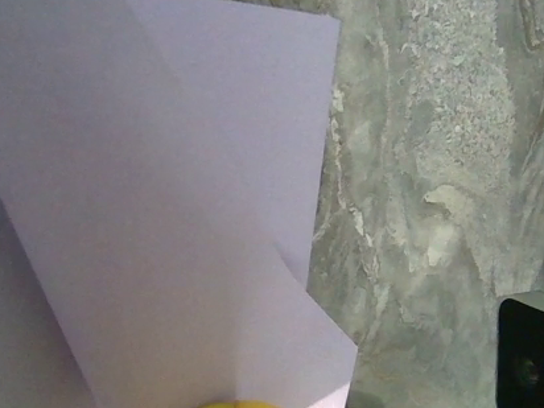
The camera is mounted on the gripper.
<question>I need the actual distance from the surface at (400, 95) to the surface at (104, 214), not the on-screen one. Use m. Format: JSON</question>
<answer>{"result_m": 0.090}</answer>
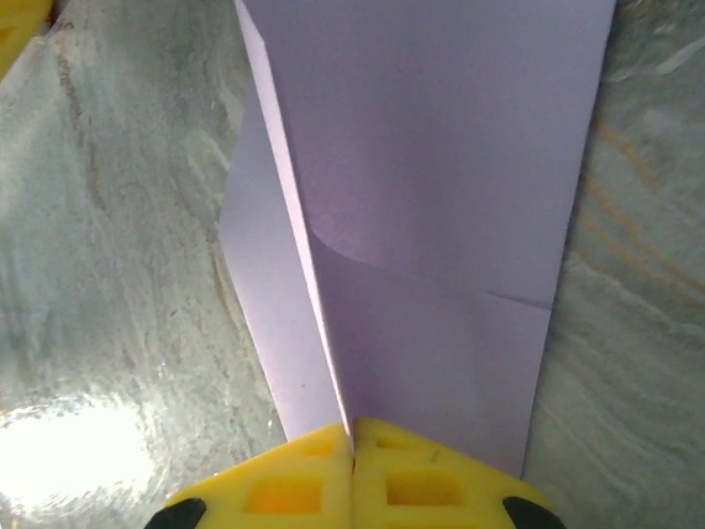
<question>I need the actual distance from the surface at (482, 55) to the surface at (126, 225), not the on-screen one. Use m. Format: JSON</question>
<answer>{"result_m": 0.142}</answer>
